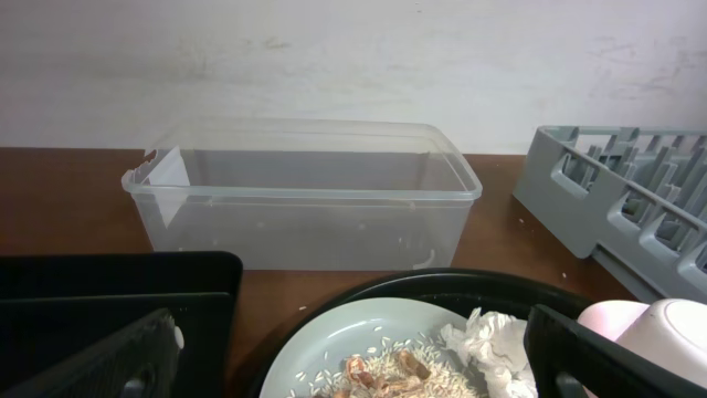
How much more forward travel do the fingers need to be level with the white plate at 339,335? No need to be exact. About 14 centimetres.
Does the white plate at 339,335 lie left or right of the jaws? Left.
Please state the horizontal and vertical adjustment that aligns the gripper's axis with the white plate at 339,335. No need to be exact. Left: 1 centimetre, then down: 15 centimetres.
